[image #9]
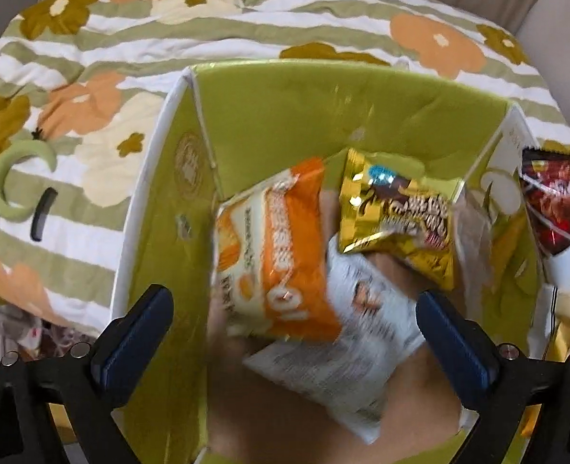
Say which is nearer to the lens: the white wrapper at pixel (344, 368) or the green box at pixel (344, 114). white wrapper
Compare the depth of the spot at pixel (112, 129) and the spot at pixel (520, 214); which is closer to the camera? spot at pixel (520, 214)
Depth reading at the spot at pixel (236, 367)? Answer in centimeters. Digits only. 21.8
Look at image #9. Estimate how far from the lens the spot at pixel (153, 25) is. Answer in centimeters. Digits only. 58.4
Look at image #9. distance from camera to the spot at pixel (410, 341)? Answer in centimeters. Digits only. 16.9
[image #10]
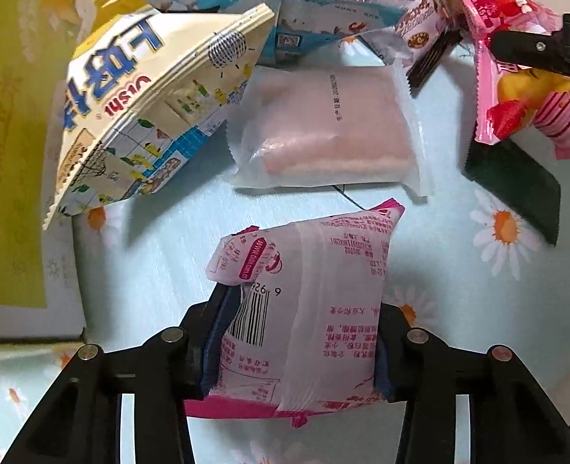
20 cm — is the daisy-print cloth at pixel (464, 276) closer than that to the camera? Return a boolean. True
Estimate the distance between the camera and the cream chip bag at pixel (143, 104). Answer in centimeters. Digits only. 9.2
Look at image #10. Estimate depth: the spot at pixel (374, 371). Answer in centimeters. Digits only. 8.4
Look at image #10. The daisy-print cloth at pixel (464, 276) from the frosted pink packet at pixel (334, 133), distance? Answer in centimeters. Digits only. 11.1
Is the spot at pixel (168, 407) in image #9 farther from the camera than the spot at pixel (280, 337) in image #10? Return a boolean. True
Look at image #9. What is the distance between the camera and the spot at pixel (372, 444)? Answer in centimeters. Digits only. 19.3
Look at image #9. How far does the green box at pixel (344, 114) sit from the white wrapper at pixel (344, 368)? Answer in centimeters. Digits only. 17.2
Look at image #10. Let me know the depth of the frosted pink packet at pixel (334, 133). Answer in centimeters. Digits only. 13.7
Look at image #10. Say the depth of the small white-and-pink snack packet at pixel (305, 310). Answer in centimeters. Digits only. 9.0
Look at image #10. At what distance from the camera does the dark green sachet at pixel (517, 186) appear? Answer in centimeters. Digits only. 15.5
